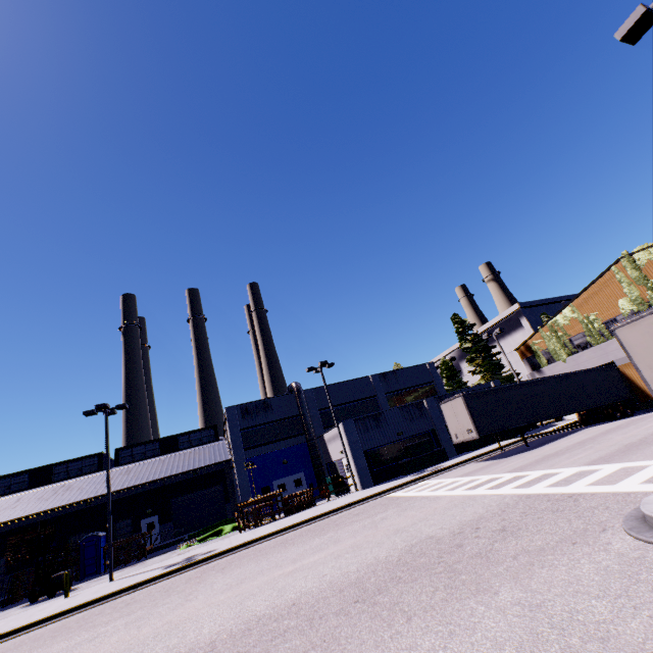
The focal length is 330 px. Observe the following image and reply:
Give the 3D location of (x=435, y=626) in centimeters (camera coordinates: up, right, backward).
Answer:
(-446, 161, -484)

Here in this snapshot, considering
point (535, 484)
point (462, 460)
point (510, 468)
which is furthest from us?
point (462, 460)

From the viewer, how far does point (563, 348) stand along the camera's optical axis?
29453 millimetres

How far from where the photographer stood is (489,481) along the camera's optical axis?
14.1 metres

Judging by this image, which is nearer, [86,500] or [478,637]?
[478,637]

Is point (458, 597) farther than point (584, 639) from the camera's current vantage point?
Yes

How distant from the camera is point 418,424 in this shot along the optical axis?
27.5 metres

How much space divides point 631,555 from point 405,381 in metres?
33.8

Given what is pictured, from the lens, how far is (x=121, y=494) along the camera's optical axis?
32.2 meters

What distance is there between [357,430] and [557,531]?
19.6m

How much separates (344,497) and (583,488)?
16.7 m

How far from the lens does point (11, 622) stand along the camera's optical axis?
15.1 m

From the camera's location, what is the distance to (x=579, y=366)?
2841cm

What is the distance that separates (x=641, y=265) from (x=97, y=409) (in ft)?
128

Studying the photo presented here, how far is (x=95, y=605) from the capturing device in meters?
14.1

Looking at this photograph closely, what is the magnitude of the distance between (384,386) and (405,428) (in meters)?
10.4

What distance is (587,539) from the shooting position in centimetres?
605

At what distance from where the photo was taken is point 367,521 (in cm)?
1370

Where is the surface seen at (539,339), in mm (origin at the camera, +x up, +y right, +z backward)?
(-1234, 20575, -31578)

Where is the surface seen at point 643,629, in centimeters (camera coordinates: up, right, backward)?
(-332, 348, -359)

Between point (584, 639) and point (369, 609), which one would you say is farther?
point (369, 609)

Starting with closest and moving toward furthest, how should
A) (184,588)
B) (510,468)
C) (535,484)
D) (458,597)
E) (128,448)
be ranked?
(458,597), (535,484), (184,588), (510,468), (128,448)

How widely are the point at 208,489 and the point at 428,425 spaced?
78.7 feet
